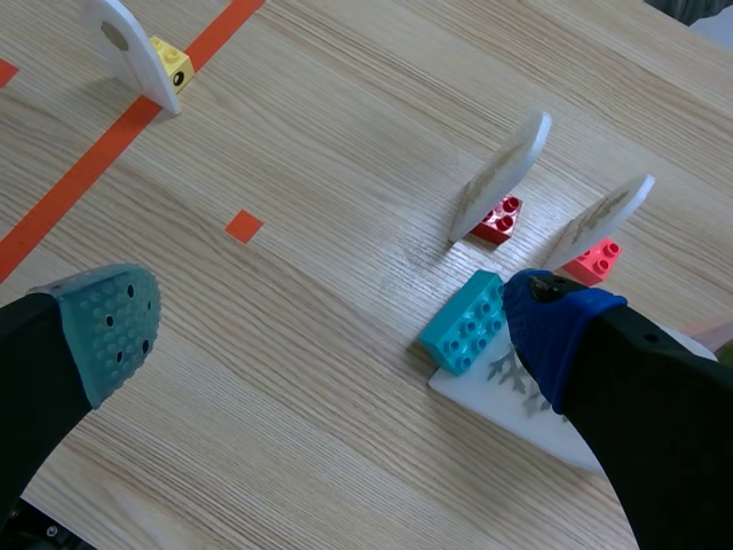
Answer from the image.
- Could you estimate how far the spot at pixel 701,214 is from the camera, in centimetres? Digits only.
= 37.1
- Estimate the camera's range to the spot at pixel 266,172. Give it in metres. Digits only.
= 0.334
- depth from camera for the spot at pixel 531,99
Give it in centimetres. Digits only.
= 38.2
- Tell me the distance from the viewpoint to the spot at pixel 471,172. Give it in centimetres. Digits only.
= 35.5
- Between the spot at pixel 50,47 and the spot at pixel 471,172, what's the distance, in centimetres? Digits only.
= 33.9
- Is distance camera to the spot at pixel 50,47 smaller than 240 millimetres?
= No.
